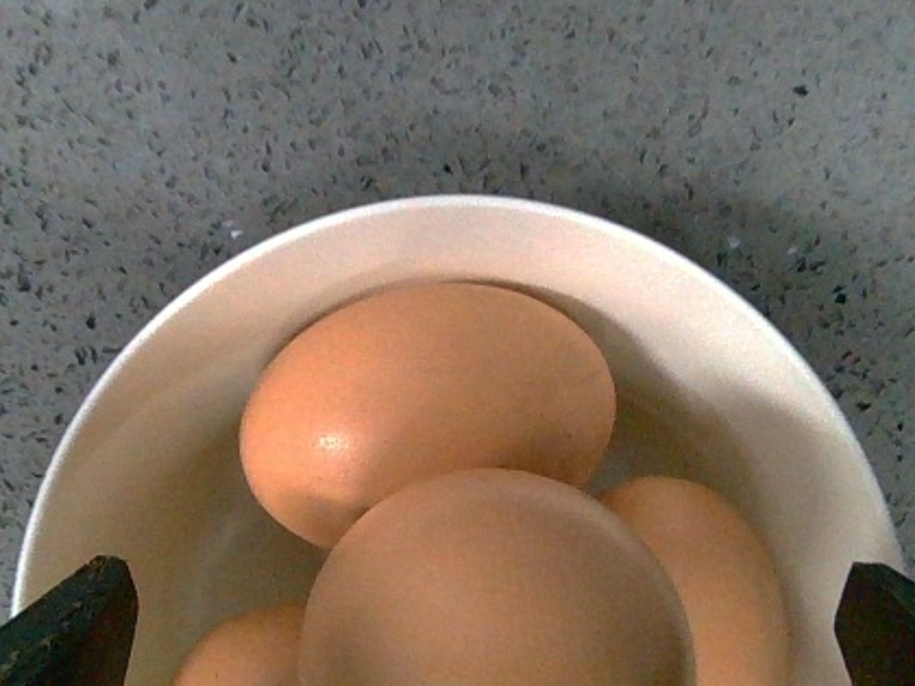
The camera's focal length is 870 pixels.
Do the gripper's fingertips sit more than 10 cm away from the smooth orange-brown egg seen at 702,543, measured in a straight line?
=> no
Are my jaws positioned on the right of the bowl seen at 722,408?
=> no
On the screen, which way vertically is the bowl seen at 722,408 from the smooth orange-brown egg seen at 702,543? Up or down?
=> up
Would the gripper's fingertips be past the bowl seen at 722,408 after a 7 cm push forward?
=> yes
